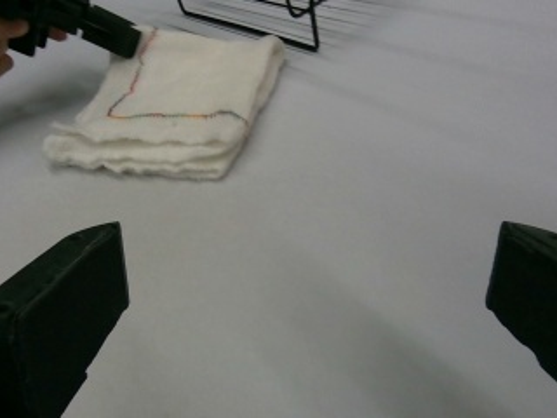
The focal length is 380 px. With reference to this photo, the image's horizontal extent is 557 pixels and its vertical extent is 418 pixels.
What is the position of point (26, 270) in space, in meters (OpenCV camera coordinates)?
(-0.046, 0.011, 0.068)

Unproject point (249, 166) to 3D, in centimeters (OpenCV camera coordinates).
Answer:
(-1.7, -2.5, 22.5)

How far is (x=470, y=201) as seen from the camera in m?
0.177

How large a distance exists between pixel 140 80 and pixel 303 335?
0.770ft

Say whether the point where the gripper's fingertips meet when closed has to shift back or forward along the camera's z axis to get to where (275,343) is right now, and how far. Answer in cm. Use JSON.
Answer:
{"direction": "forward", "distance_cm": 3.8}

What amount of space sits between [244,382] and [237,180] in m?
0.112

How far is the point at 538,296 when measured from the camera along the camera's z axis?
78mm

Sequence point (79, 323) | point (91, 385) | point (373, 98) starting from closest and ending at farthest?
point (79, 323), point (91, 385), point (373, 98)

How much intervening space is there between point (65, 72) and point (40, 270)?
1.251 feet

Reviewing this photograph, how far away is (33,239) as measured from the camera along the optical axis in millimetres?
220

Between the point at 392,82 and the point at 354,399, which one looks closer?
the point at 354,399

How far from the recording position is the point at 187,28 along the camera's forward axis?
383 millimetres

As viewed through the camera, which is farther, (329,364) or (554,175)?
(554,175)

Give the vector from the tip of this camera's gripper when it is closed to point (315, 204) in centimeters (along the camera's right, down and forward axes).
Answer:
(1.3, -0.9, 8.2)

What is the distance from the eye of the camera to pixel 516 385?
12.6cm

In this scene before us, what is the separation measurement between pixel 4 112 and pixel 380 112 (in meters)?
0.337

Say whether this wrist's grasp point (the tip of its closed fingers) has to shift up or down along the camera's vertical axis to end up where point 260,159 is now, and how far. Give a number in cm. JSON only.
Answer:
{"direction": "up", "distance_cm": 3.6}

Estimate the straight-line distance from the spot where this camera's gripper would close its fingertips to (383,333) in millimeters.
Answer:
62

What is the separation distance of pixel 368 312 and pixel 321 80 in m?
0.177

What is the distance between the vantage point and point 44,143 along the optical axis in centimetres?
26.7

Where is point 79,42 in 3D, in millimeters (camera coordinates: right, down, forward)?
(-228, -191, 425)

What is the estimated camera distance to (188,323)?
0.164 m

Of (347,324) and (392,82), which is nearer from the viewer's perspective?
(347,324)

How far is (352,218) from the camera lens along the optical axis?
184 millimetres

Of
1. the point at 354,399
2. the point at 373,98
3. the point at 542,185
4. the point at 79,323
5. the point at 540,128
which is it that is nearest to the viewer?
the point at 79,323

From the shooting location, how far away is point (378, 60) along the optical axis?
0.892 feet
